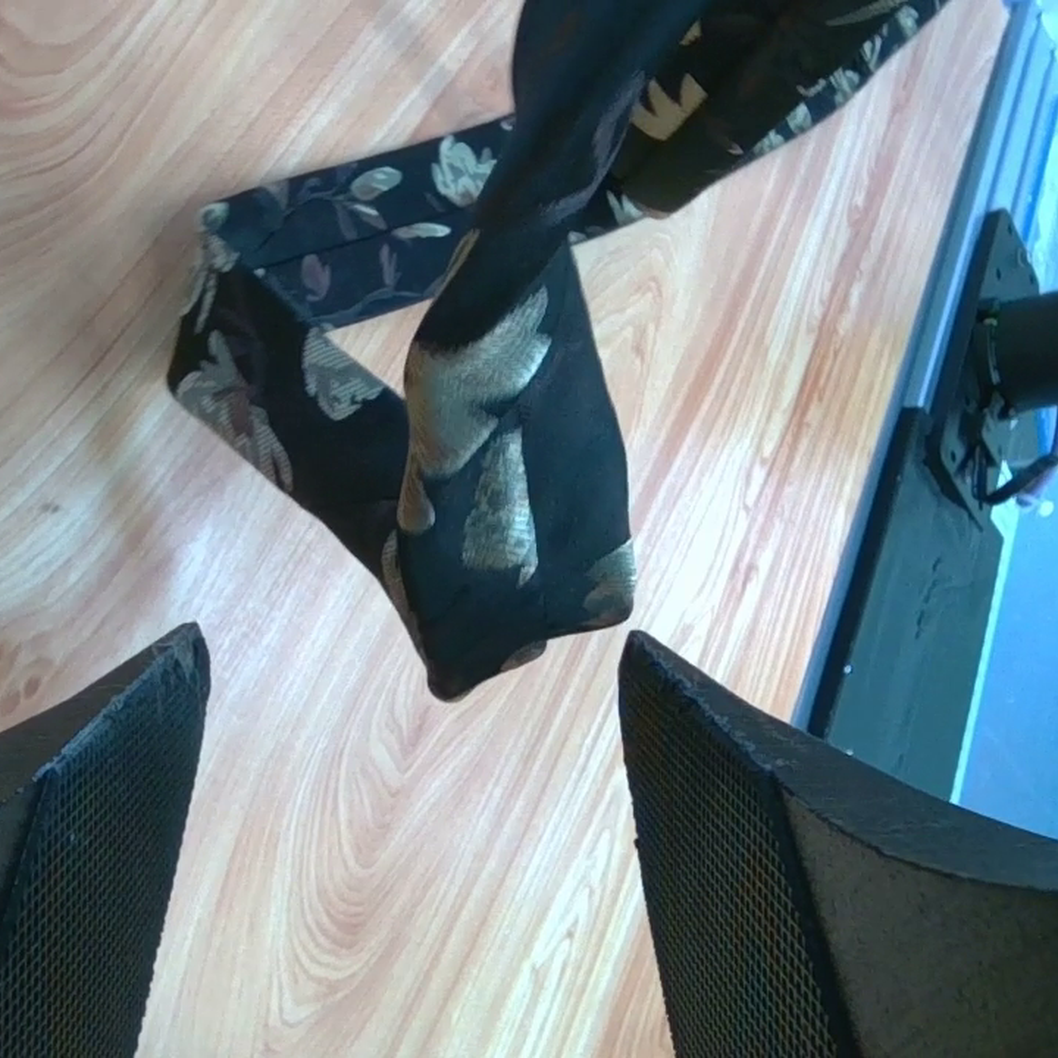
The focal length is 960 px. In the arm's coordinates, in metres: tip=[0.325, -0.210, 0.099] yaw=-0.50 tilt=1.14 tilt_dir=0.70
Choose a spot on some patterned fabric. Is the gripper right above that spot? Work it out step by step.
Patterned fabric: pixel (457, 475)
Spot straight below the gripper: (411, 660)
Gap right in the image ≈ -0.021 m, ignoring height (the point only appears right of the landing spot because of the viewpoint)
Gap up in the image ≈ 0.022 m
Image right, in the arm's axes = (cos(yaw), sin(yaw)) = (cos(-0.50), sin(-0.50)) = (0.878, -0.479)
Image up, in the arm's axes = (-sin(yaw), cos(yaw)) = (0.479, 0.878)
Move = gap right · image right + gap up · image up = -0.021 · (0.878, -0.479) + 0.022 · (0.479, 0.878) = (-0.008, 0.029) m
Target = tip + move = (0.325, -0.210) + (-0.008, 0.029) = (0.317, -0.181) m
Distance to move = √((-0.008)² + 0.029²) = 0.030 m
Lined up (within 0.02 m)? 0.030 ≥ 0.02, so no
